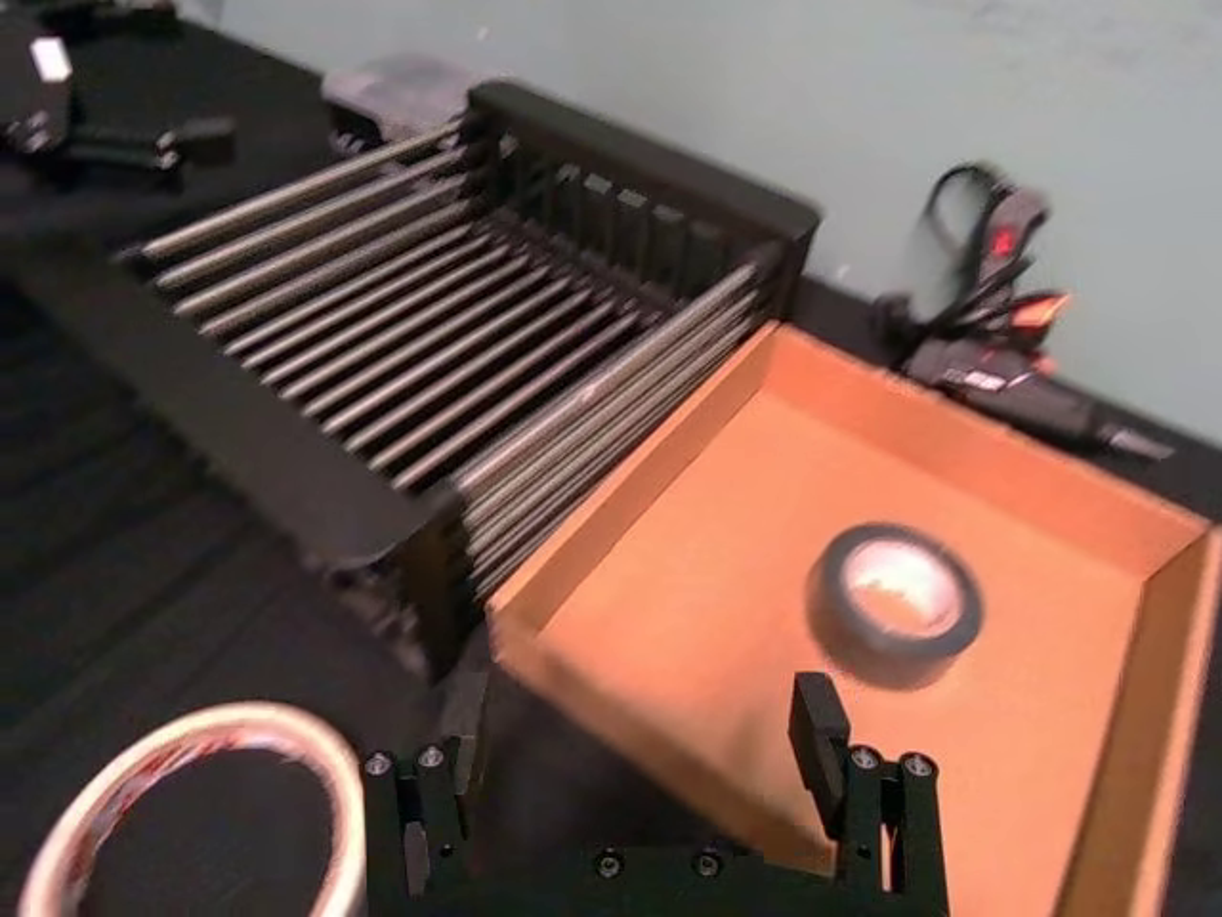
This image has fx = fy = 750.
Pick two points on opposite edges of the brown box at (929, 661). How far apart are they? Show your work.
Real size ≈ 20.4 cm
Edges: (584, 502), (1182, 778)
Size in pixels = sqrt((1182 - 584)^2 + (778 - 502)^2) = 659 px
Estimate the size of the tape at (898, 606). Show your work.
Real size ≈ 5.8 cm
Edges: (830, 546), (952, 661)
Size in pixels = sqrt((952 - 830)^2 + (661 - 546)^2) = 168 px
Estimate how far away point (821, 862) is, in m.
0.210
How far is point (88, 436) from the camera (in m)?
0.344
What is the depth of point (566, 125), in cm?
38.8
